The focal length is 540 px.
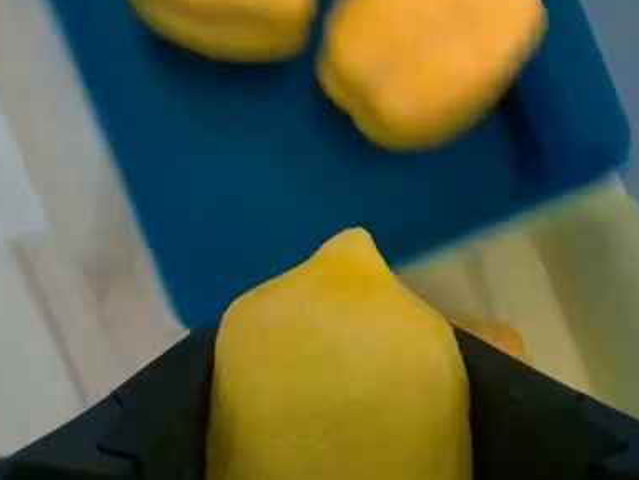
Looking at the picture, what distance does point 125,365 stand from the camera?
246mm

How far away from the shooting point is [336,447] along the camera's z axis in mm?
76

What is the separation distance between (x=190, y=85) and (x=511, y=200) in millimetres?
162

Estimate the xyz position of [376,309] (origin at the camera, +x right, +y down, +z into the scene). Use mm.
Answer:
(9, 11, 83)

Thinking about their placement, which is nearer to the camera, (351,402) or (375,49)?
(351,402)

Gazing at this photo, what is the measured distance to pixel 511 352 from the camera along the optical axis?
0.740ft

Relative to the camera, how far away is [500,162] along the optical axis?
0.278m

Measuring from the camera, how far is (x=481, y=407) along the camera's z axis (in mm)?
86

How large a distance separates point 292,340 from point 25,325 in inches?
8.24

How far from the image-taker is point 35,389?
0.238 m

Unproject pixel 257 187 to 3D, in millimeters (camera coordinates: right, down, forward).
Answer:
(-30, -25, 259)

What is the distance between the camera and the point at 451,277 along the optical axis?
273mm

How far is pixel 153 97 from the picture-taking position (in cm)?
25.3

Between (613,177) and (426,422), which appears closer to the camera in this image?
(426,422)

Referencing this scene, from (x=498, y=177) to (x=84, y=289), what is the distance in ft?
0.686

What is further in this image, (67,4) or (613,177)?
(67,4)

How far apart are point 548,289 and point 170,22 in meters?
0.218

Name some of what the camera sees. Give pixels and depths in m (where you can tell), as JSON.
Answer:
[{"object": "yellow lemon", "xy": [340, 392], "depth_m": 0.077}, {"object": "orange fruit", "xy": [495, 342]}]
